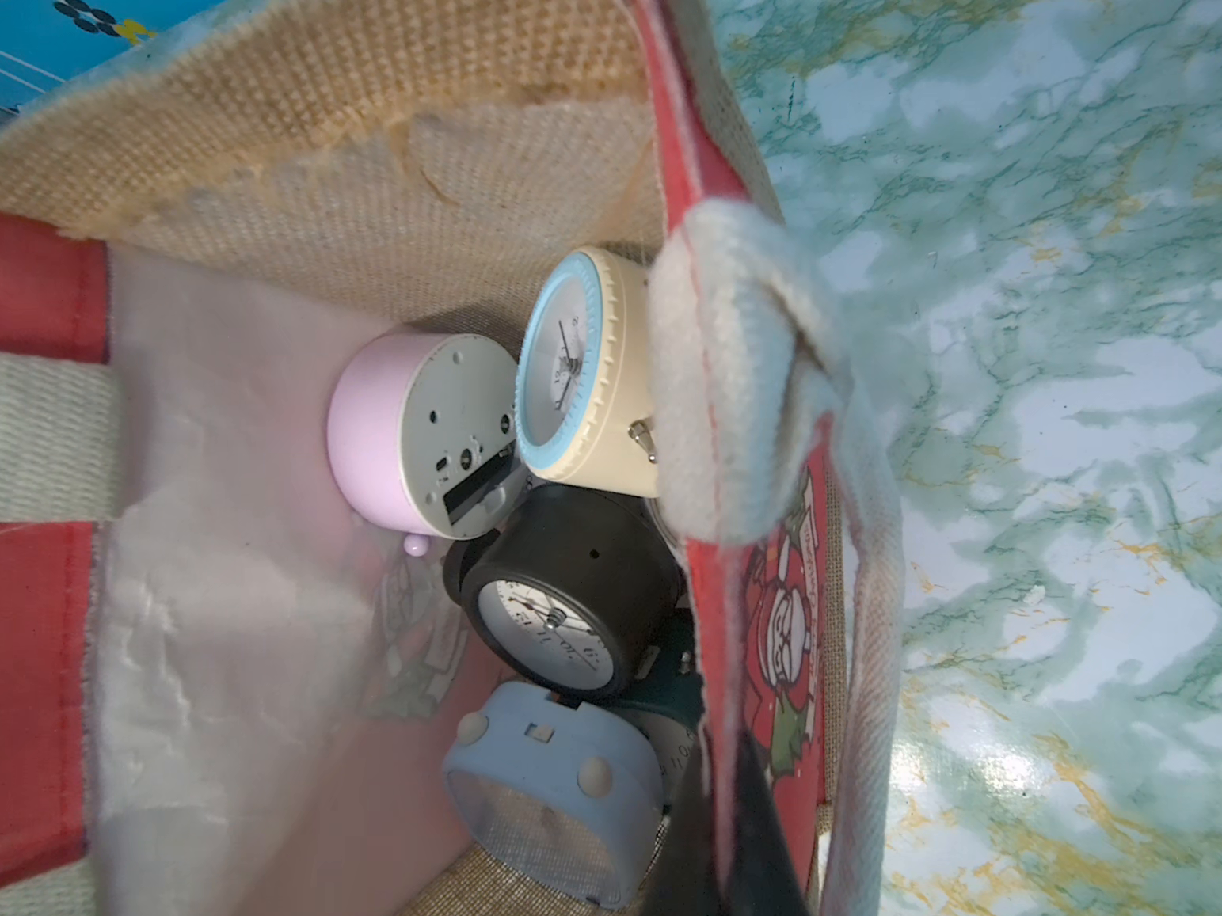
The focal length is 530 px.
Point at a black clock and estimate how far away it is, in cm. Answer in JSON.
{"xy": [563, 585], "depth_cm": 21.4}
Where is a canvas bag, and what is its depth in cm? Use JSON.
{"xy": [383, 156], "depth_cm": 11.1}
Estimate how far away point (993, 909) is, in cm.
26.8
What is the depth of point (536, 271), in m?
0.192
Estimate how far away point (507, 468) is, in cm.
24.4
